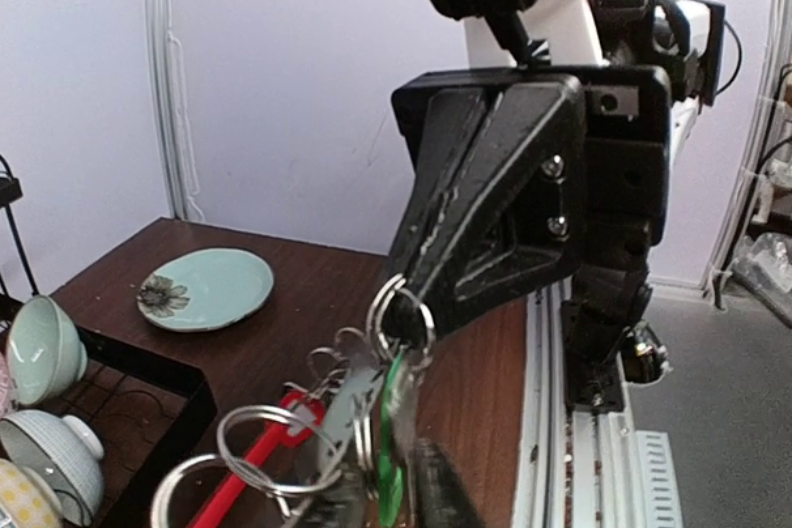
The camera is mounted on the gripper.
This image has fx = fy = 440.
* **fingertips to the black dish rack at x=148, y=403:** 16 inches
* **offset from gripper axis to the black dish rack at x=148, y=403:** 10 inches left, 9 inches down
